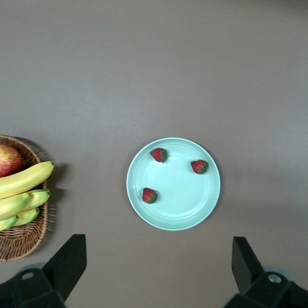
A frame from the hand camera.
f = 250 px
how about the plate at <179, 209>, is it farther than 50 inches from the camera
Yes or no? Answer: No
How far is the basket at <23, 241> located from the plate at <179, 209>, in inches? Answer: 14.6
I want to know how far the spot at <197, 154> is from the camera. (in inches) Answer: 21.0
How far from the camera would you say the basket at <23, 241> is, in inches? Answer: 23.5
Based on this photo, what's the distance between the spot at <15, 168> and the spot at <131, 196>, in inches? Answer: 9.9
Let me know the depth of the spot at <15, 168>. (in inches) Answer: 21.6
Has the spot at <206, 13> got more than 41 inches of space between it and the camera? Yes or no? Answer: No
